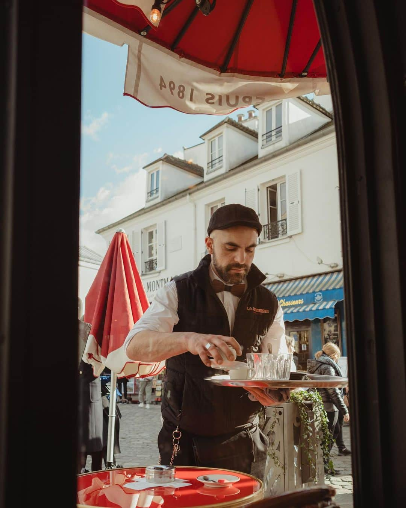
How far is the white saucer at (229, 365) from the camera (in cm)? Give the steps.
Opposite edges: (211, 365), (247, 366)
Physical size ≈ 14.3 cm
Size in pixels = √((247 - 211)² + (366 - 365)²) = 36 px
Focal length ≈ 490 px
Distance from the camera = focal length × physical size / size in pixels = 490 × 14.3 / 36 = 194.6 cm
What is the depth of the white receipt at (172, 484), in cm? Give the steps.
Opposite edges: (123, 485), (189, 481)
Physical size ≈ 22.8 cm
Size in pixels = √((189 - 123)² + (485 - 481)²) = 66 px
Distance from the camera = focal length × physical size / size in pixels = 490 × 22.8 / 66 = 169.3 cm
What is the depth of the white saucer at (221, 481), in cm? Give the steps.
Opposite edges: (196, 479), (240, 479)
Physical size ≈ 15.3 cm
Size in pixels = 240 - 196 = 44 px
Distance from the camera = focal length × physical size / size in pixels = 490 × 15.3 / 44 = 170.4 cm
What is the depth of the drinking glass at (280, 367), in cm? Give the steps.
Opposite edges: (279, 353), (279, 380)
Physical size ≈ 11.0 cm
Size in pixels = 380 - 353 = 27 px
Distance from the camera = focal length × physical size / size in pixels = 490 × 11.0 / 27 = 199.6 cm
